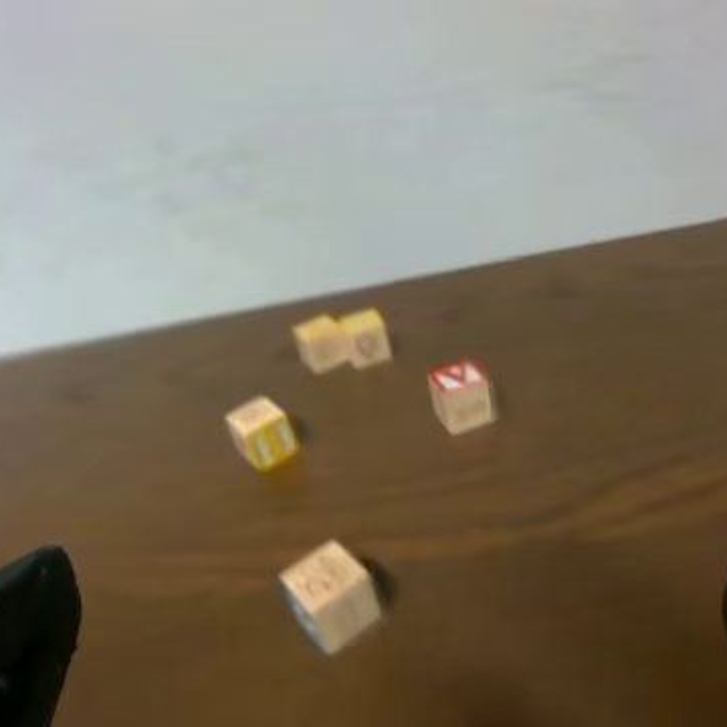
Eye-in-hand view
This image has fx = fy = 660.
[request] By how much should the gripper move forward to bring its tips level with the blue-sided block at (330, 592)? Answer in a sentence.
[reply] The gripper's remaining advance to be level with the blue-sided block at (330, 592) is 140 millimeters.
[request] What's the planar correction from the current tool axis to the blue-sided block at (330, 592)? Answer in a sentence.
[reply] To center the blue-sided block at (330, 592) on the tool axis, the gripper moves 25 millimeters to the left and 134 millimeters down.
